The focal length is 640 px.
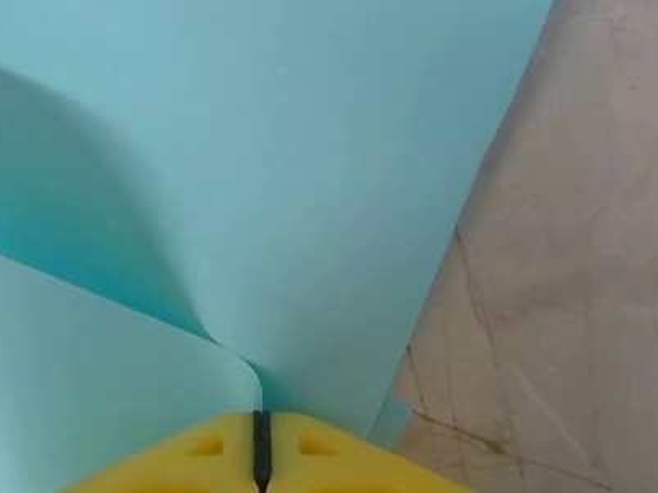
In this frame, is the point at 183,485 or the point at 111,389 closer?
the point at 183,485

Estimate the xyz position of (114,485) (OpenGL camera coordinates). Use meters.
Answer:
(-0.023, -0.026, -0.069)

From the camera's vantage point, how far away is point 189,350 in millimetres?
94

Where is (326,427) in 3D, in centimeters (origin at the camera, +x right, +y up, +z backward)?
(-0.1, -2.4, -8.7)

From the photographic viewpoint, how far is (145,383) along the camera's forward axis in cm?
9.4

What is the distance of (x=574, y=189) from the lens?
0.271 feet

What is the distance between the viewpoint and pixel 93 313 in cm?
9.4

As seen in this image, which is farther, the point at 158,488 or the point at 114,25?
the point at 114,25

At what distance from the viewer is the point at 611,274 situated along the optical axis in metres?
0.083

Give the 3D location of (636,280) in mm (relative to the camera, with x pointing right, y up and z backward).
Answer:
(37, -4, -83)

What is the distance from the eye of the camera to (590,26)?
0.260 feet

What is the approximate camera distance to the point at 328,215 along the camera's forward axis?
88 mm

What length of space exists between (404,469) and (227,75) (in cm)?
5.6

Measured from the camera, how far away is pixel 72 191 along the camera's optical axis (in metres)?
0.094

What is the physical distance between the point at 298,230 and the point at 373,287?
0.013 metres

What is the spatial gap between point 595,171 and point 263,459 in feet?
0.175

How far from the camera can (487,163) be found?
84mm

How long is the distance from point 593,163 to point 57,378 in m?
0.081

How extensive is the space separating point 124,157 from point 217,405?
0.039m
